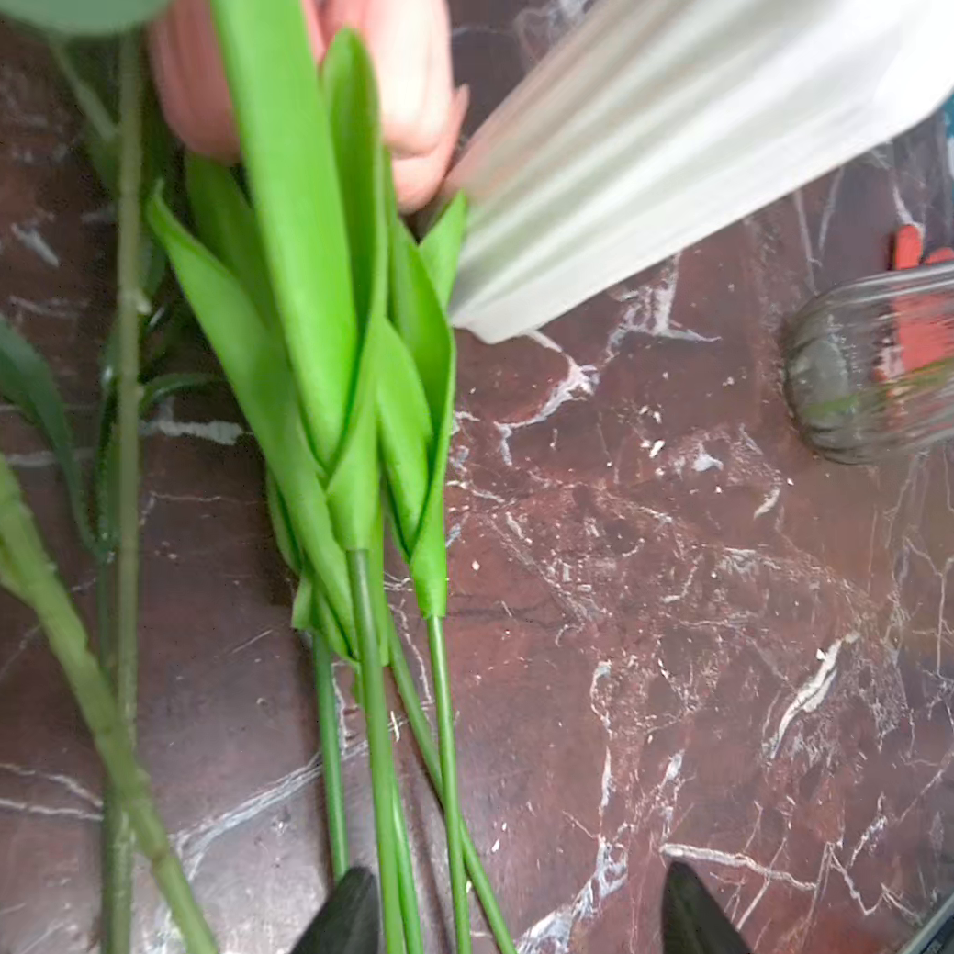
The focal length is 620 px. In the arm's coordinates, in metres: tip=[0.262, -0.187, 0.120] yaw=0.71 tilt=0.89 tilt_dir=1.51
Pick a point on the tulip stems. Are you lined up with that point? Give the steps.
Tulip stems: at (375, 733)
Where the gripper would land if it went straight down: (275, 766)
Error right in the image ≈ 0.008 m
Error up in the image ≈ 0.013 m
Image right, in the arm's axes = (cos(yaw), sin(yaw)) = (cos(0.71), sin(0.71)) = (0.758, 0.652)
Image up, in the arm's axes = (-sin(yaw), cos(yaw)) = (-0.652, 0.758)
Move = error right × image right + error up × image up = 0.008 × (0.758, 0.652) + 0.013 × (-0.652, 0.758) = (-0.002, 0.015) m
New position = tip + move = (0.262, -0.187) + (-0.002, 0.015) = (0.260, -0.172) m
Distance to move = √((-0.002)² + 0.015²) = 0.015 m
Lined up (within 0.02 m)? 0.015 < 0.02, so yes
